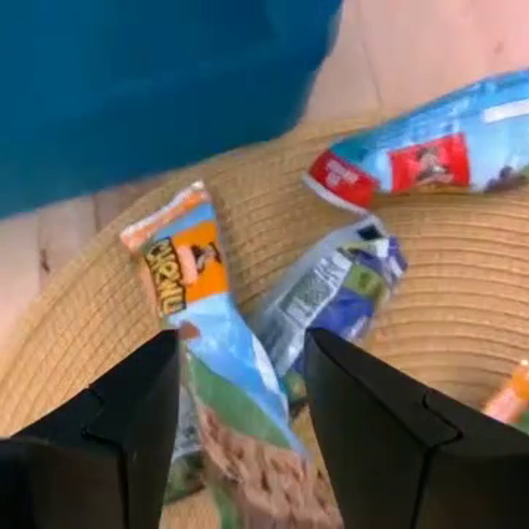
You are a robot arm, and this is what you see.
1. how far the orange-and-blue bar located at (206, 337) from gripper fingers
about 4.1 centimetres
